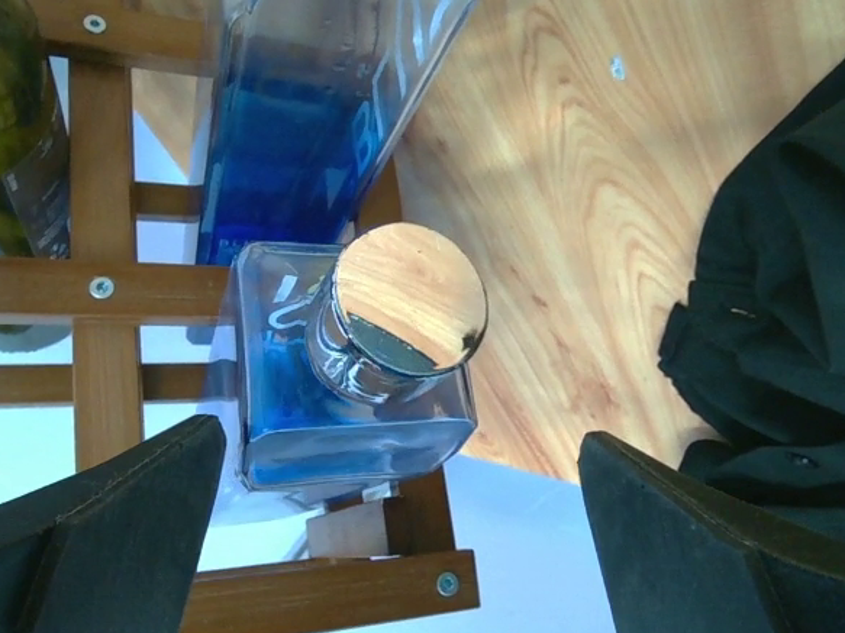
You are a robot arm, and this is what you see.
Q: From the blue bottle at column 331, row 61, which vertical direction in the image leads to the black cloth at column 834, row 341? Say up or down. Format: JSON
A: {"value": "down"}
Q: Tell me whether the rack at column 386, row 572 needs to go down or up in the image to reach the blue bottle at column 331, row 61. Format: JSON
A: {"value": "up"}
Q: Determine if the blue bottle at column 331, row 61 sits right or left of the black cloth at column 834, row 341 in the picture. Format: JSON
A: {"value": "left"}
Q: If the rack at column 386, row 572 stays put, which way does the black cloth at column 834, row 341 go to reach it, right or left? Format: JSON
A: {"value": "left"}
